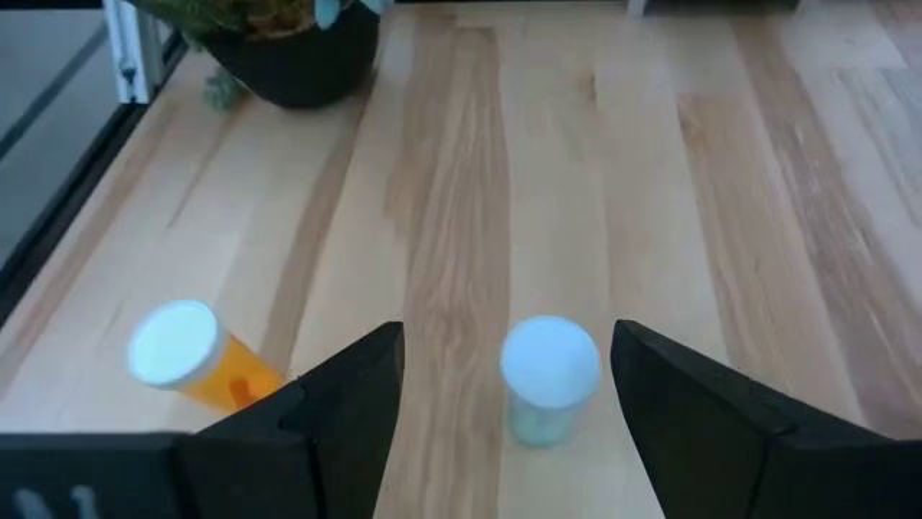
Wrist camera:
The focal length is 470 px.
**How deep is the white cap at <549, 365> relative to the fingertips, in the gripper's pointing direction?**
about 0.4 in

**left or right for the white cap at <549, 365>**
right

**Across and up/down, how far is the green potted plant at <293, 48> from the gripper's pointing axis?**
left 3.8 in, up 2.9 in

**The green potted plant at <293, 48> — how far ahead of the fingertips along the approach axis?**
about 6.0 in

